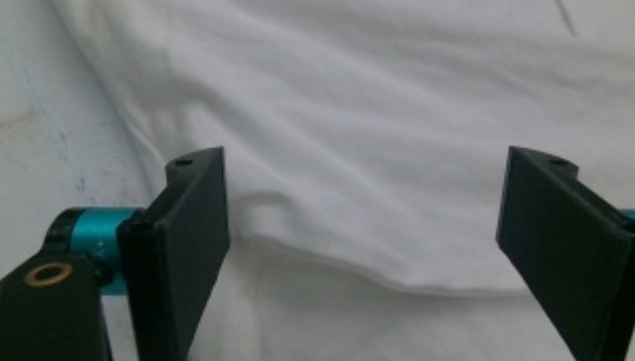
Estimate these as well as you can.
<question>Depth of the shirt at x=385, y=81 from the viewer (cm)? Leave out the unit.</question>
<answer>21.5</answer>
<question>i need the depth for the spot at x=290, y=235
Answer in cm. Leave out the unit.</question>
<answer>16.4</answer>
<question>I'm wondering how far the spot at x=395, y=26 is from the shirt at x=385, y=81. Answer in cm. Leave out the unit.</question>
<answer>4.4</answer>
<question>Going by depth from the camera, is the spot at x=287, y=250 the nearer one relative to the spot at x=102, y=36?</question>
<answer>yes</answer>
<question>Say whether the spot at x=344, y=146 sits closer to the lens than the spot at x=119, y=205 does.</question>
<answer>no</answer>
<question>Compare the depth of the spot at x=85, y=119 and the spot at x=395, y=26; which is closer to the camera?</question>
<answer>spot at x=85, y=119</answer>
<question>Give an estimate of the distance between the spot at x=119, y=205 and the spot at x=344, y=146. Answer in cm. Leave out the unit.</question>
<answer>8.9</answer>
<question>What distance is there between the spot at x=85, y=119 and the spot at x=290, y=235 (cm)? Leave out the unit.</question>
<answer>9.4</answer>
